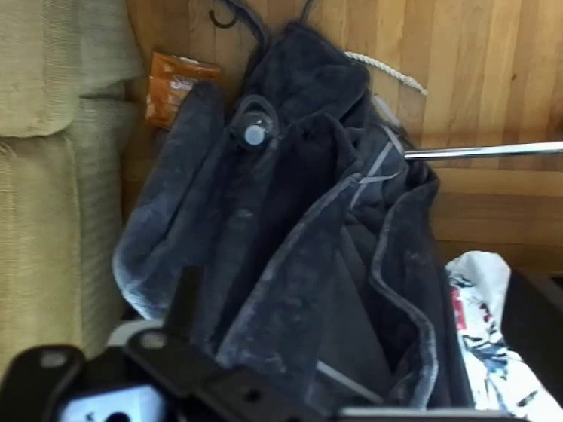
The distance from the camera to the point at <46, 206> is 78cm.
In this image, the depth of the gray robe near <291, 202> is roughly 79cm.
The point at <418, 90> has a depth from the camera of 107cm.
Looking through the camera, the white bag near <488, 322> is about 71cm away.
